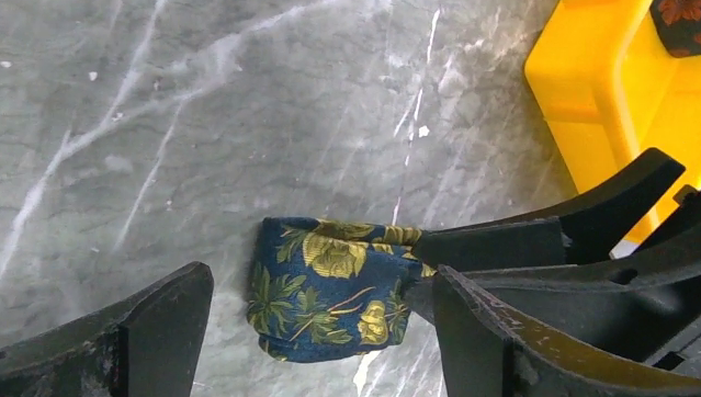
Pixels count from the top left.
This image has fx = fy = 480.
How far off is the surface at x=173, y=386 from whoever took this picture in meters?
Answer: 0.113 meters.
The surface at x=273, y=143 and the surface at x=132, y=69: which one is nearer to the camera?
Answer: The surface at x=132, y=69.
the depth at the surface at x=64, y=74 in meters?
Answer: 0.145 meters.
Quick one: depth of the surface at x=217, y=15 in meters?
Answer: 0.174 meters.
